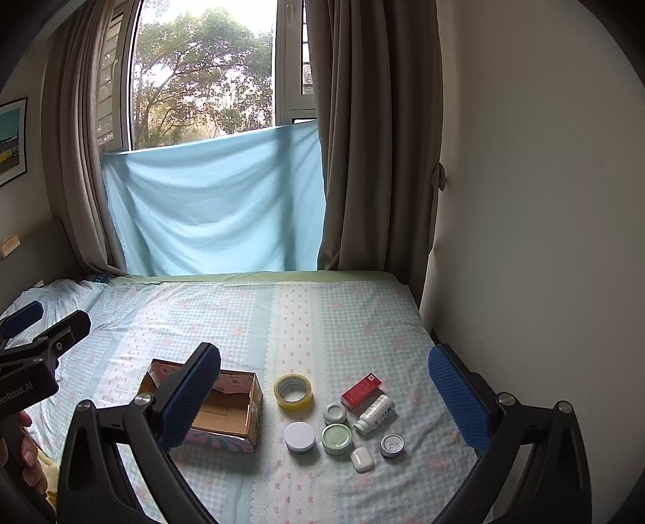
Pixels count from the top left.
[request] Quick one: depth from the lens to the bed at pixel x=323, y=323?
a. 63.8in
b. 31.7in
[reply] b
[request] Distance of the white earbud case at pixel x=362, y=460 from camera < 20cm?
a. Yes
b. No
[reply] b
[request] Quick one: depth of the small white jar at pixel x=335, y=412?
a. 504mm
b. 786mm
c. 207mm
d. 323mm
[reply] a
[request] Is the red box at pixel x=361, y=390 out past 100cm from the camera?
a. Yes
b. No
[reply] b
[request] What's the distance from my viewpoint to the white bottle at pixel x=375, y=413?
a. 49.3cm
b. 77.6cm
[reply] a
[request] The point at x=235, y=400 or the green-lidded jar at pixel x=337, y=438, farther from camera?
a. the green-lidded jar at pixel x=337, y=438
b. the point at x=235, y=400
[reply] b
